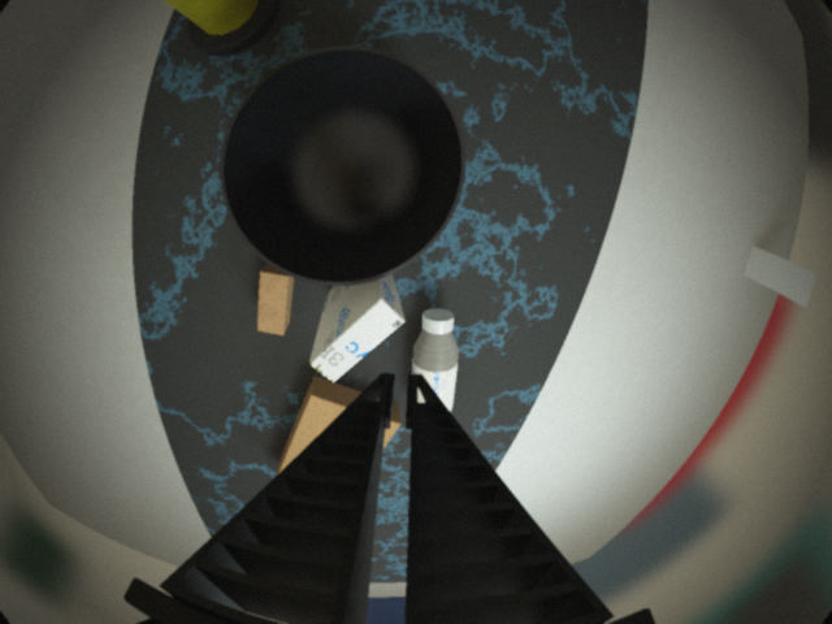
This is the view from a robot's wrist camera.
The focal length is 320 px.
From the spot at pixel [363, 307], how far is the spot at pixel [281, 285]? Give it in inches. 4.5
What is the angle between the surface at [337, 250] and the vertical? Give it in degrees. 6
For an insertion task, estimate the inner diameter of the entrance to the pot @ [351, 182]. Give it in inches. 5.6
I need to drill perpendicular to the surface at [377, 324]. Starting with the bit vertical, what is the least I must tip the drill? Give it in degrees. 0
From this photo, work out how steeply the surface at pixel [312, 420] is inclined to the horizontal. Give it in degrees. 0
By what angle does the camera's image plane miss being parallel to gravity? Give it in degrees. 64
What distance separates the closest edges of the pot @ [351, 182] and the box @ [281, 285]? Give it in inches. 1.3
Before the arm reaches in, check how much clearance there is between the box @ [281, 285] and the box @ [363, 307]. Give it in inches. 1.4
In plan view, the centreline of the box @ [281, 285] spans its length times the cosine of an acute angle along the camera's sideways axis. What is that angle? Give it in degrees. 76
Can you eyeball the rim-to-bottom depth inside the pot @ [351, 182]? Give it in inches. 4.1
